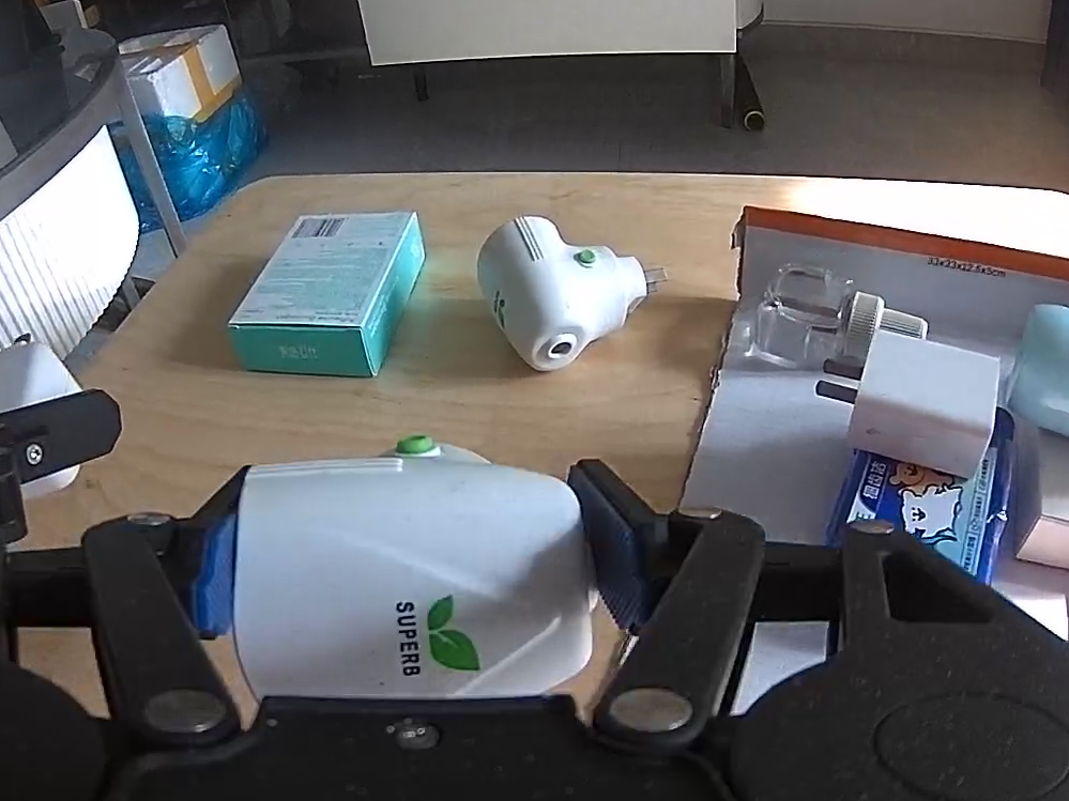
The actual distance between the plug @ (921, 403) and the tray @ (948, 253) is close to 12.1 cm.
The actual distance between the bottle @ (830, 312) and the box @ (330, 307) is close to 22.0 cm.
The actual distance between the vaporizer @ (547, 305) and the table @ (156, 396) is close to 19.6 cm.
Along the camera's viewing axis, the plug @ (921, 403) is 21.4 cm out.
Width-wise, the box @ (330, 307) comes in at 8.1 cm.
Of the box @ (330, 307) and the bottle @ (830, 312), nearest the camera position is the bottle.
